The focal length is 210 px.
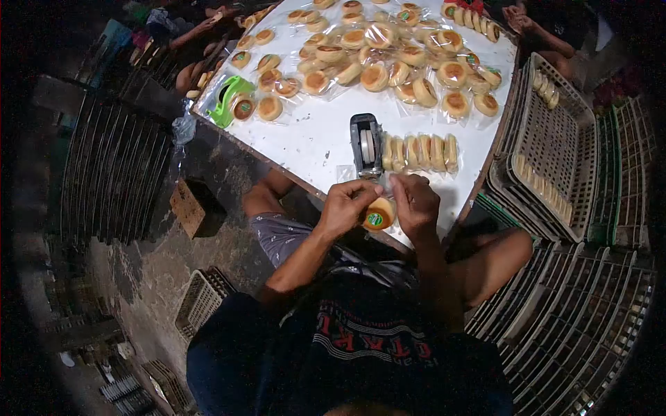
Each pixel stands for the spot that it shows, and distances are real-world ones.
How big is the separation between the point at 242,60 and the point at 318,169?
60.8 centimetres

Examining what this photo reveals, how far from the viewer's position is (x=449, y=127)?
1.762 ft

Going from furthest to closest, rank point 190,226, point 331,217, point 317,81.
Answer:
point 190,226
point 317,81
point 331,217

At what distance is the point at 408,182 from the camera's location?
33.1cm

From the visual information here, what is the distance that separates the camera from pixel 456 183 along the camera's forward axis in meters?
0.530

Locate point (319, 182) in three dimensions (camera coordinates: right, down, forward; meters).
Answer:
(-0.051, -0.076, 0.608)

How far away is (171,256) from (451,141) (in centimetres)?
146.8

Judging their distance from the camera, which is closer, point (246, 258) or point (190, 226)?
point (190, 226)

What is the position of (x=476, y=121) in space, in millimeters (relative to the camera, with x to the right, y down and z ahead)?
(425, -269, 508)

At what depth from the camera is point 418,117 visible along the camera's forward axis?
56.2 centimetres

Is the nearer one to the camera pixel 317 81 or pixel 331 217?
pixel 331 217

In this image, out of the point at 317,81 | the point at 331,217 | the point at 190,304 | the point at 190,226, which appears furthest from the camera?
the point at 190,304

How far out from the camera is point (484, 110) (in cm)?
49.0

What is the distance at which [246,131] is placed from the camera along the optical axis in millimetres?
671

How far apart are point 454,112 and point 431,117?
7.3 centimetres

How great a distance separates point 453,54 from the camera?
0.461 metres

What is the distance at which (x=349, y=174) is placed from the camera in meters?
0.594

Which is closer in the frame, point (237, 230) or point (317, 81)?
point (317, 81)

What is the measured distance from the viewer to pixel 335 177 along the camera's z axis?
0.600m

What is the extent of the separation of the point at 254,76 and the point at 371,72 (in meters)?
0.452

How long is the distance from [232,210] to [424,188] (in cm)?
93.1

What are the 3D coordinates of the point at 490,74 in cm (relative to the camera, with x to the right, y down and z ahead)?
(47.3, -41.6, 43.1)

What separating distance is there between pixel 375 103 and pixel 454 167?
11.86 inches
